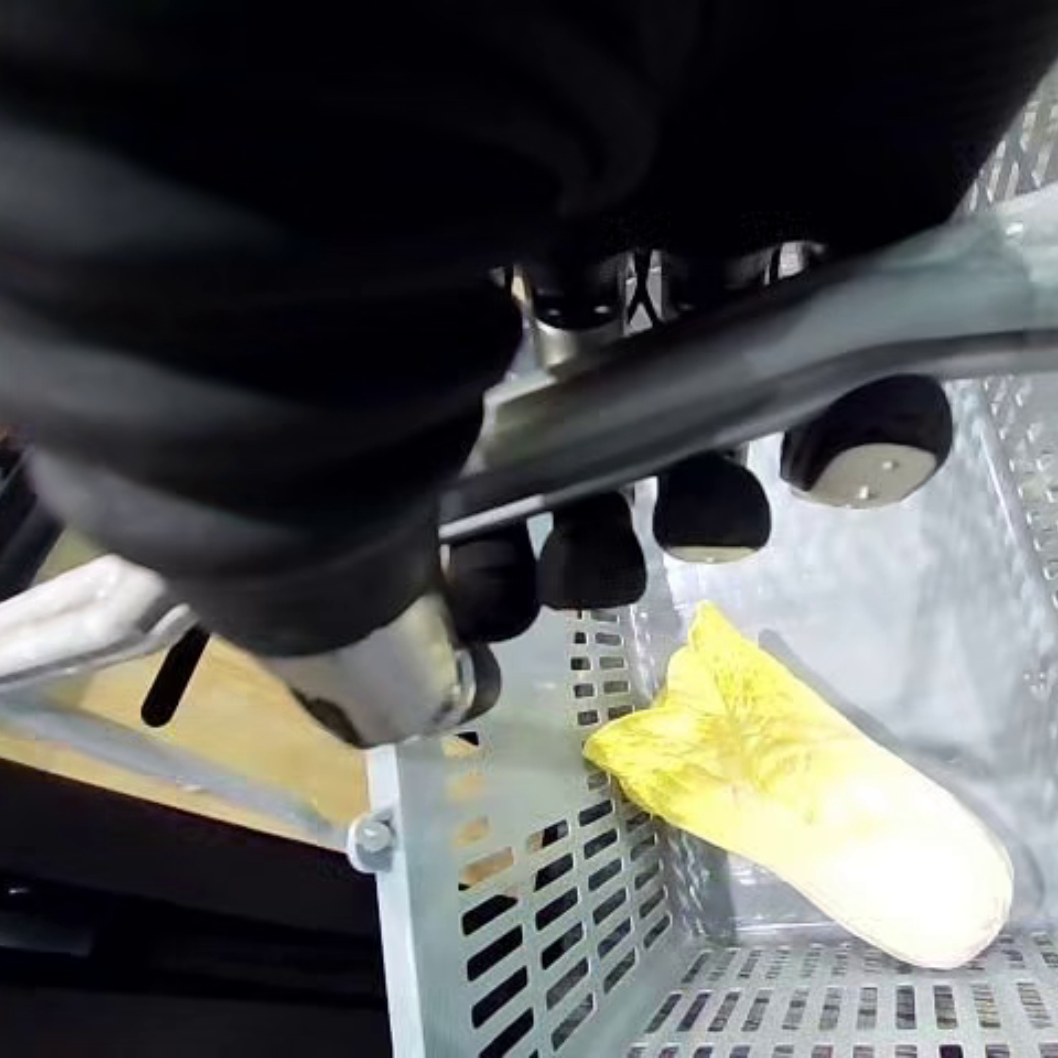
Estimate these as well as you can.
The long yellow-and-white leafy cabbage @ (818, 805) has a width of 0.072 m.
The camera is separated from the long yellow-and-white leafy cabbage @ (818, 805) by 0.287 m.
